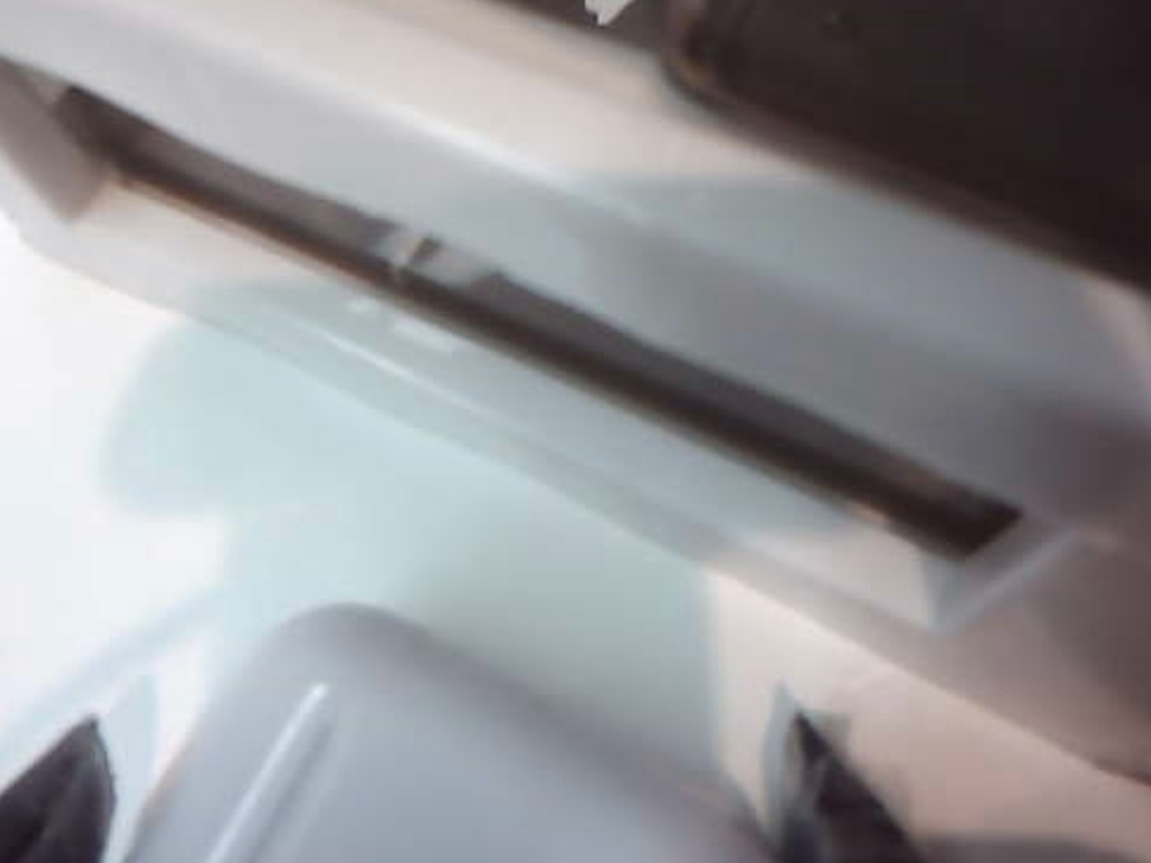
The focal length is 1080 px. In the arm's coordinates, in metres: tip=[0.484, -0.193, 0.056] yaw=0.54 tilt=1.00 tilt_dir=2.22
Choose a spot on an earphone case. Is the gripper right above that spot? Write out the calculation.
Earphone case: pixel (457, 773)
Going straight down, the gripper lands at: (475, 784)
Offset right in the image ≈ -0.002 m
Offset up in the image ≈ 0.001 m
Image right, in the arm's axes = (cos(yaw), sin(yaw)) = (cos(0.54), sin(0.54)) = (0.858, 0.514)
Image up, in the arm's axes = (-sin(yaw), cos(yaw)) = (-0.514, 0.858)
Move = offset right * image right + offset up * image up = -0.002 * (0.858, 0.514) + 0.001 * (-0.514, 0.858) = (-0.002, 0.000) m
New position = tip + move = (0.484, -0.193) + (-0.002, 0.000) = (0.482, -0.193) m
Length of the move = sqrt((-0.002)^2 + 0.000^2) = 0.002 m
Lined up (within 0.02 m)? 0.002 < 0.02, so yes
